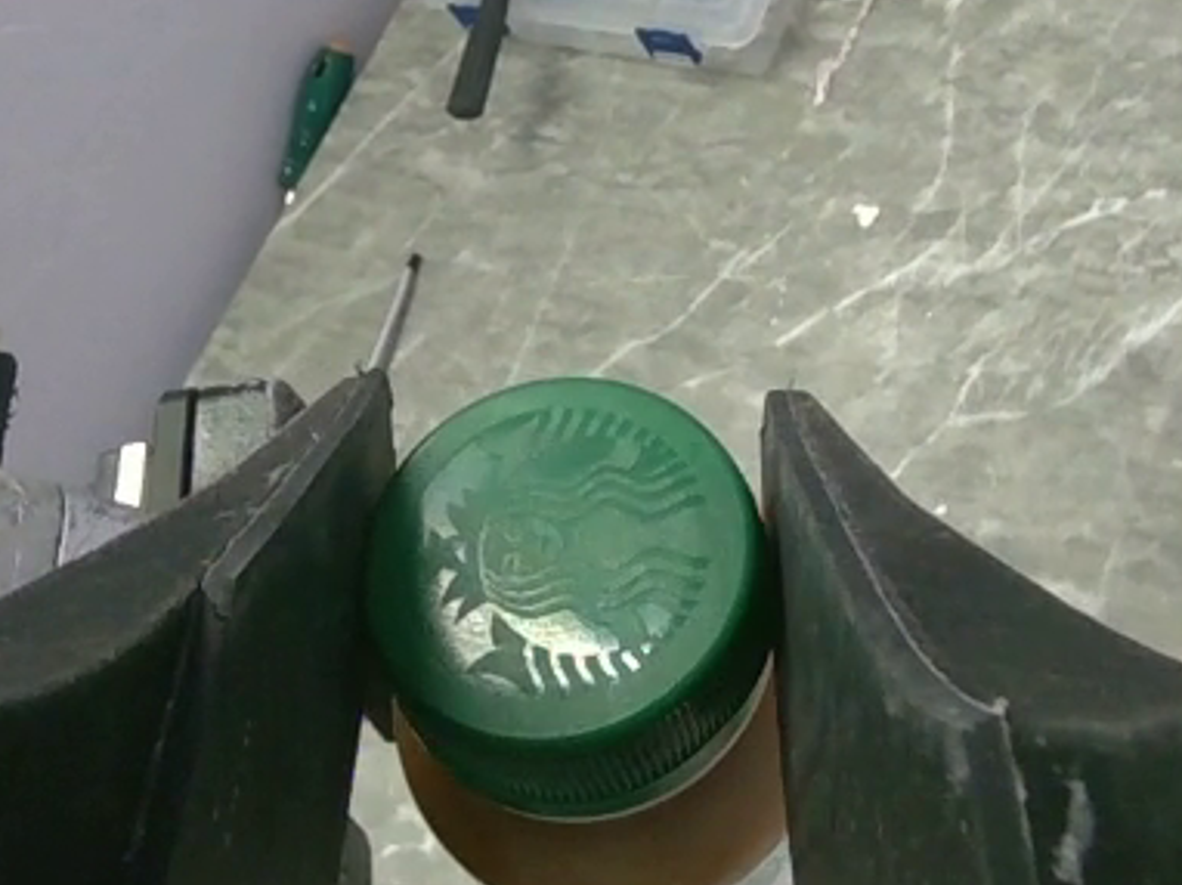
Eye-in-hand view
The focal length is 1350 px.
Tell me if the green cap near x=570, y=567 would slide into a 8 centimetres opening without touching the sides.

yes

